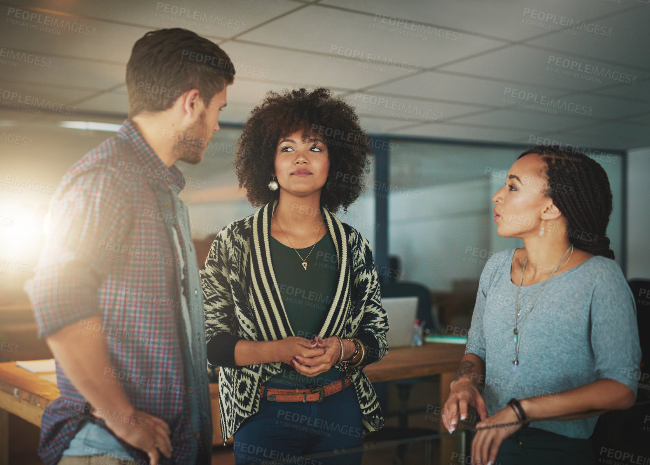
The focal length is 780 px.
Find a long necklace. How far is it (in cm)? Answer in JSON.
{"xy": [519, 308], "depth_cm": 197.6}
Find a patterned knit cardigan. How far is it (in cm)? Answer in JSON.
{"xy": [267, 316], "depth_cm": 198.3}
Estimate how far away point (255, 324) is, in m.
1.996
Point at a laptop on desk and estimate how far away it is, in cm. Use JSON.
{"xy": [400, 319], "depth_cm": 339.3}
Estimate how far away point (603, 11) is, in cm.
313.3
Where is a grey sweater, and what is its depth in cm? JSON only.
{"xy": [555, 335], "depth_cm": 190.7}
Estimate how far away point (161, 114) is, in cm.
175.1
